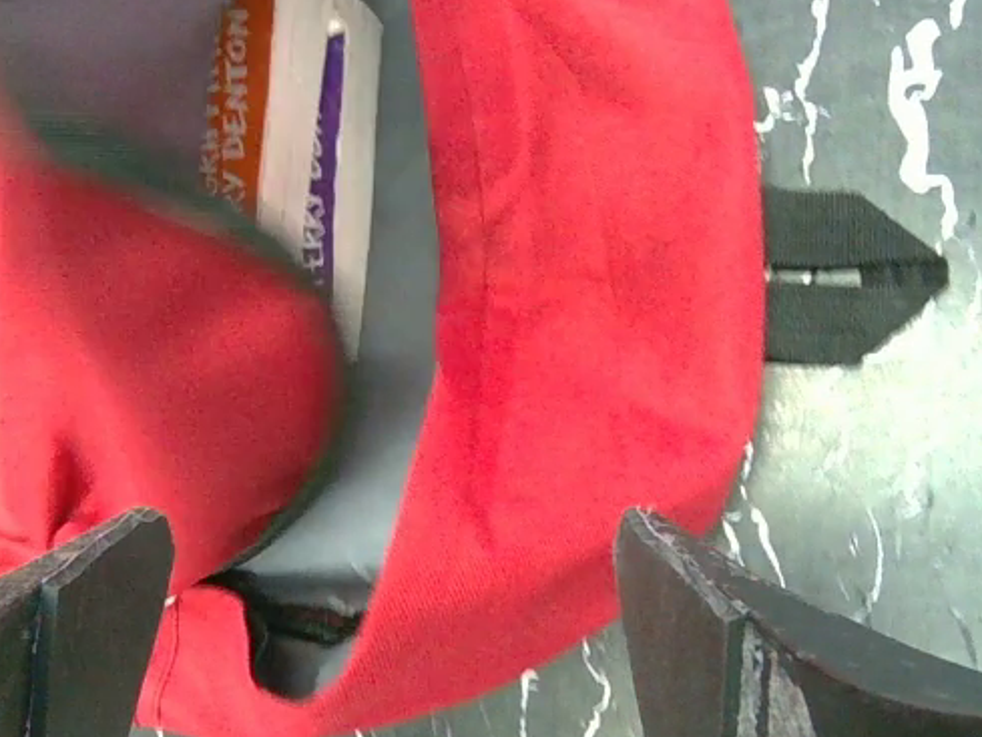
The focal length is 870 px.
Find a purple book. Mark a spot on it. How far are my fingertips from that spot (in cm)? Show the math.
Where the fingertips would meet: at (387, 530), depth ≈ 14.9 cm
Purple book: at (322, 187), depth ≈ 31.4 cm
Ahead = object depth - fingertip depth = 31.4 - 14.9 = 16.5 cm
Right of the fingertips ≈ -3.2 cm
Down from the fingertips ≈ -10.4 cm
Total distance = √(ahead² + right² + down²) = √(16.5² + (-3.2)² + (-10.4)²) = 19.8 cm
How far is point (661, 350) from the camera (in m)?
0.260
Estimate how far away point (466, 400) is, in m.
0.242
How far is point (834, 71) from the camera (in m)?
0.280
